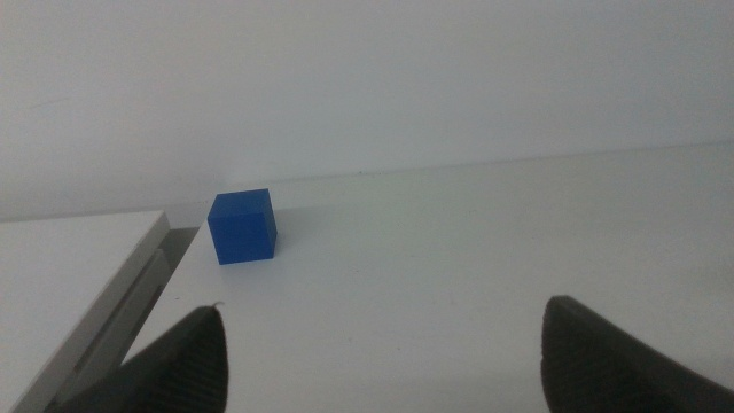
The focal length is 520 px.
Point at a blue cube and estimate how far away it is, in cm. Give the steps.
Location: (243, 225)
Endpoints: (238, 191), (246, 261)
Size in pixels = √((246 - 238)² + (261 - 191)²) = 70 px
True size ≈ 6.9 cm
Distance = focal length × true size / size in pixels = 520 × 6.9 / 70 = 51.3 cm
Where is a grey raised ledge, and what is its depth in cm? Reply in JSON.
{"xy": [109, 303], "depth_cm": 46.1}
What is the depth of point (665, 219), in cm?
48.3
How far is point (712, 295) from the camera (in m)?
0.384
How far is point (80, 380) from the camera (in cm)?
40.5
